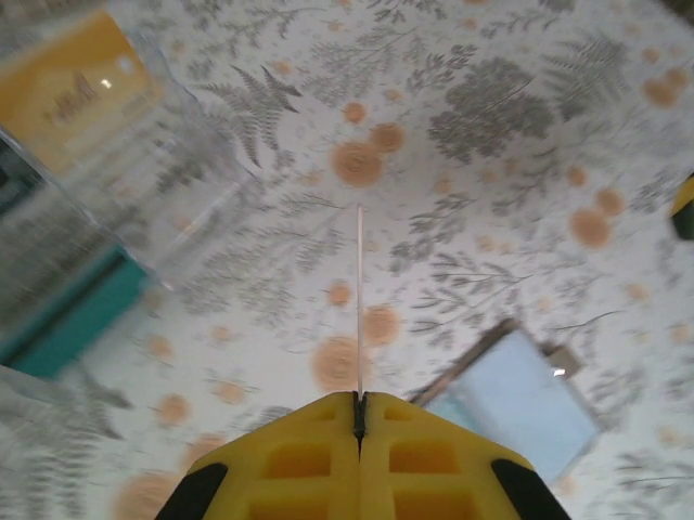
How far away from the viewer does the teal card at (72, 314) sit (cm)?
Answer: 25.2 centimeters from the camera.
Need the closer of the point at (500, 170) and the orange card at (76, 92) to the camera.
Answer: The orange card at (76, 92) sits closer.
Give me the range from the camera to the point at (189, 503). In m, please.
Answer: It's about 0.054 meters away.
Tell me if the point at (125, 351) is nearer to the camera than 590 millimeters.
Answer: Yes
